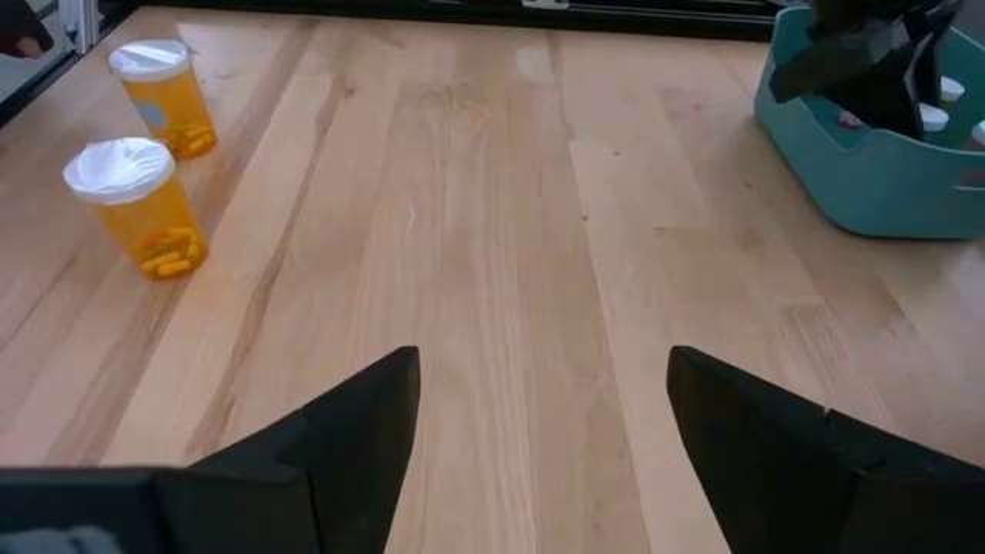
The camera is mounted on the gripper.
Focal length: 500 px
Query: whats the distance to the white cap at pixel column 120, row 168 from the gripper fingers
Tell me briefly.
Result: My estimate: 243 mm.
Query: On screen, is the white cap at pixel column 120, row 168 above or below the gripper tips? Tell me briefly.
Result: In the image, the white cap at pixel column 120, row 168 is above the gripper tips.
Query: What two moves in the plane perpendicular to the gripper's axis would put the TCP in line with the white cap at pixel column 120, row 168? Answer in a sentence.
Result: It's 192 mm left and 22 mm up in the gripper's frame.
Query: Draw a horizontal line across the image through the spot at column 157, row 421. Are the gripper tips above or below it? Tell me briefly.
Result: In the image, the gripper tips are above the spot at column 157, row 421.
